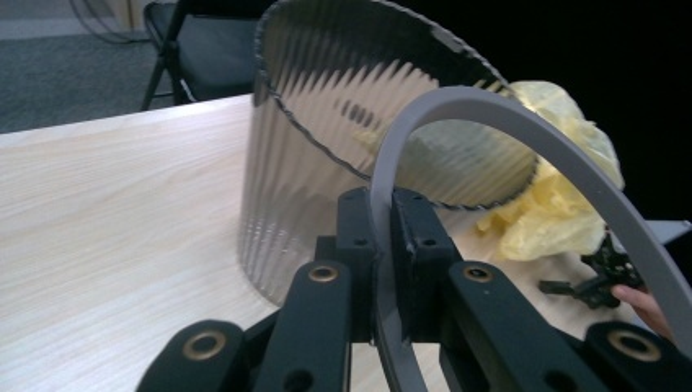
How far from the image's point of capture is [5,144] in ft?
1.197

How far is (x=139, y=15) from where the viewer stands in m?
1.410

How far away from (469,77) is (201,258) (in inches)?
12.35

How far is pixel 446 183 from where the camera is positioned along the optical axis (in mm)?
273

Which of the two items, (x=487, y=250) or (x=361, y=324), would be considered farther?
(x=487, y=250)

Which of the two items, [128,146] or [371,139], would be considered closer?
[371,139]

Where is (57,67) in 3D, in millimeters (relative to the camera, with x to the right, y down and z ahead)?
(-984, -438, 1198)

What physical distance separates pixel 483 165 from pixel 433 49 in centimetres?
11.0

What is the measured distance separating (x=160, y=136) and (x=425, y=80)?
12.91 inches

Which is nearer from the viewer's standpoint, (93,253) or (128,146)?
(93,253)

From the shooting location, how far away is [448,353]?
76mm

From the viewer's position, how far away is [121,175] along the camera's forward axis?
0.392 meters

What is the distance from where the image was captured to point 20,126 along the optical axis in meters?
1.040

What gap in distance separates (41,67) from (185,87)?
75.2cm

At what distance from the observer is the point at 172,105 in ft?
3.882

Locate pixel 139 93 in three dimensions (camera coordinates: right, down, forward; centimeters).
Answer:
(-73.7, -36.4, 125.3)

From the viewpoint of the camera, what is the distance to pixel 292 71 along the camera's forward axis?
272mm

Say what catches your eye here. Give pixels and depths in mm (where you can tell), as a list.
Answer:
- ring (490, 105)
- basket (327, 123): 321 mm
